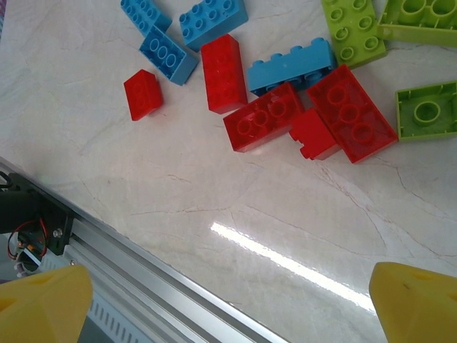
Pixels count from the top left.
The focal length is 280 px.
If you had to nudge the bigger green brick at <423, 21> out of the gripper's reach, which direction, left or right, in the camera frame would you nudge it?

right

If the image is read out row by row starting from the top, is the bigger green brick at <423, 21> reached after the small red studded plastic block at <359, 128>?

no

